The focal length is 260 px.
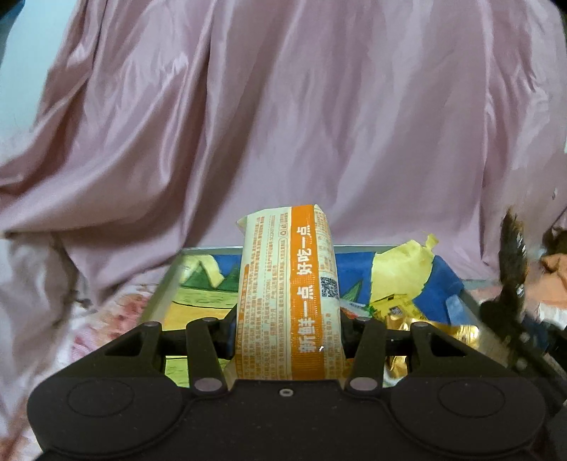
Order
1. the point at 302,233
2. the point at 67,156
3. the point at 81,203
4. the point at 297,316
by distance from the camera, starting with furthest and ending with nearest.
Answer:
the point at 67,156
the point at 81,203
the point at 302,233
the point at 297,316

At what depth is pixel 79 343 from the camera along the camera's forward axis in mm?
239

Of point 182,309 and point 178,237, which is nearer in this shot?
point 182,309

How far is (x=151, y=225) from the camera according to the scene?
0.38 metres

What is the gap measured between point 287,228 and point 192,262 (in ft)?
0.84

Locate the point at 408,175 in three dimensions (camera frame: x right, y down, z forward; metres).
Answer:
(0.217, -0.123, 0.428)

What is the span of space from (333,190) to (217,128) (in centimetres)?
22.0

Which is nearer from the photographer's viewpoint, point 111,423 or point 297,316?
point 111,423

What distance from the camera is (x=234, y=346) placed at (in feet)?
0.34

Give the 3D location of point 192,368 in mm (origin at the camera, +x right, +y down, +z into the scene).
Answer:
(-26, 35, 65)

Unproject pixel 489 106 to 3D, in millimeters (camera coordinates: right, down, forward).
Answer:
(451, -307, 397)

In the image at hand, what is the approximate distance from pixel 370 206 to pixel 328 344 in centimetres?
39.4

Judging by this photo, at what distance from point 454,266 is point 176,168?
1.798 ft

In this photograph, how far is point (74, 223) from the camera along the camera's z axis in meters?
0.26

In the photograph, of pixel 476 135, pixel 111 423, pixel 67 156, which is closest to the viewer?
pixel 111 423

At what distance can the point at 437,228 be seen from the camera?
50.2 centimetres

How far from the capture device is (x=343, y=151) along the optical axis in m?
0.41

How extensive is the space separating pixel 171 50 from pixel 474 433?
1.658 feet

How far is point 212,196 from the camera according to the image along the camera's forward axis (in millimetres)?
454

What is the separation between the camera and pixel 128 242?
363 millimetres

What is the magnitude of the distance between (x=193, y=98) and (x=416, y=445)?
0.40 metres

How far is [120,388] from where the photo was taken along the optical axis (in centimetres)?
5.0

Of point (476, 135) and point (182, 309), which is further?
point (476, 135)
